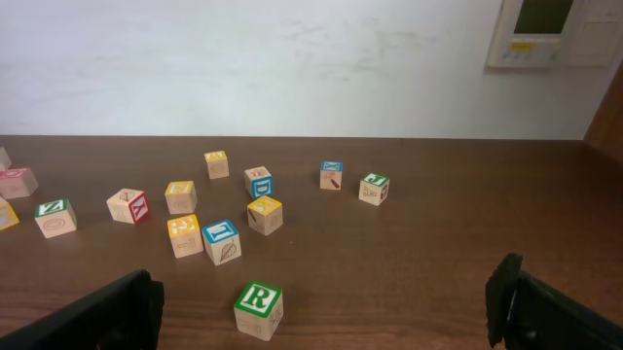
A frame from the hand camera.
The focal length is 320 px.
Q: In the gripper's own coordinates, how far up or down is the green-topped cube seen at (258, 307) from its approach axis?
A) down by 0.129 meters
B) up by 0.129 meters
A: A) down by 0.129 meters
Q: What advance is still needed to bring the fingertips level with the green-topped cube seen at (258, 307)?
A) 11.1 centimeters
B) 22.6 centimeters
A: A) 11.1 centimeters
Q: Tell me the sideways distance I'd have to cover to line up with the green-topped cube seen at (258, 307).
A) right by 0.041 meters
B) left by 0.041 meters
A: B) left by 0.041 meters
